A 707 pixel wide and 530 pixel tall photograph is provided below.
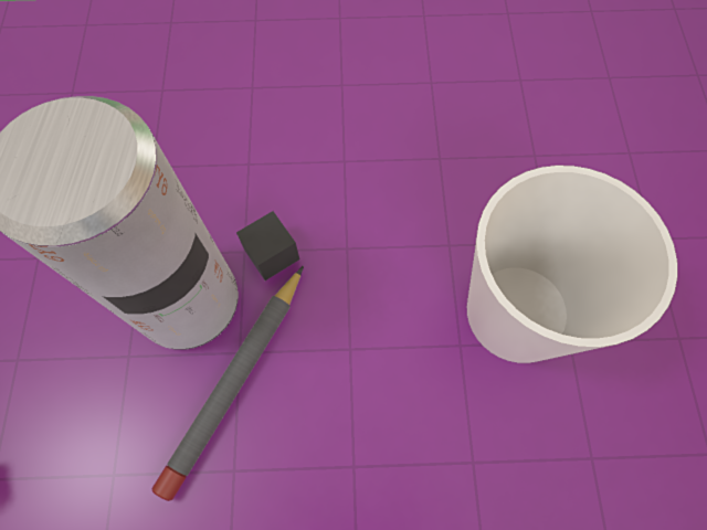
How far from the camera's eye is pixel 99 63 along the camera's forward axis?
346mm

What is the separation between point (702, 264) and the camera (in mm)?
292

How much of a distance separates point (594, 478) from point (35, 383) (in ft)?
0.896

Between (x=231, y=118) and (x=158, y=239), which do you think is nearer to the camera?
(x=158, y=239)

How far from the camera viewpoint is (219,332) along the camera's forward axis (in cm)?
27.2

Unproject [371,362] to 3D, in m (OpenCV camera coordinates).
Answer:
(0.009, 0.049, 0.272)

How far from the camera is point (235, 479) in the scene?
252mm

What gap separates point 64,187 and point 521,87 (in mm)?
275

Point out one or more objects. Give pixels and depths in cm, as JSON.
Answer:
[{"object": "block", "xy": [268, 245], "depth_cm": 27.3}, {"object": "cup", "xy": [567, 265], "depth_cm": 26.8}, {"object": "pen", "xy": [224, 392], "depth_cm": 25.6}, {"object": "can", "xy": [114, 219], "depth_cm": 15.7}]

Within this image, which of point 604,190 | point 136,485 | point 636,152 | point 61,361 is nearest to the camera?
point 604,190

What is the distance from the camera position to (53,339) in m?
0.277

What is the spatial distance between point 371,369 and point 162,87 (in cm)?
21.8

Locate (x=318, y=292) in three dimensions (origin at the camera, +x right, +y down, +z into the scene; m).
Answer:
(-0.018, 0.014, 0.287)

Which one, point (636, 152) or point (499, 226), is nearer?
point (499, 226)

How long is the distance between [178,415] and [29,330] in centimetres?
9.2

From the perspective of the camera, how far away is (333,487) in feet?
0.821

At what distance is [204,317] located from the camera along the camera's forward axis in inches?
9.70

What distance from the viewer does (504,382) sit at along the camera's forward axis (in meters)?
0.268
